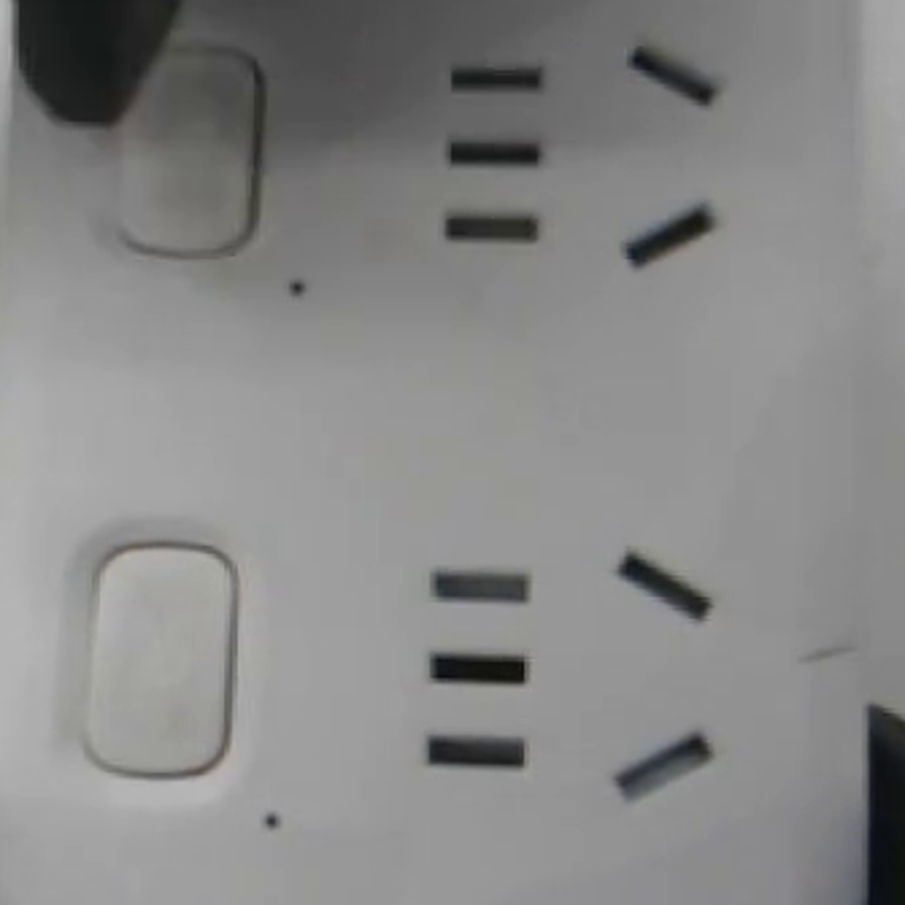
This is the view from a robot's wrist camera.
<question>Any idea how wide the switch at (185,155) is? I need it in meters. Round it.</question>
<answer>0.01 meters</answer>
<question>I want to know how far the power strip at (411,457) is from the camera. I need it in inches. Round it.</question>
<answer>4 inches</answer>
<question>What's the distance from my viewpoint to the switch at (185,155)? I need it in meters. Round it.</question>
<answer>0.11 meters</answer>
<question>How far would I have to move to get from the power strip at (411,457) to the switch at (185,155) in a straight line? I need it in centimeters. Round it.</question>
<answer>3 centimeters</answer>
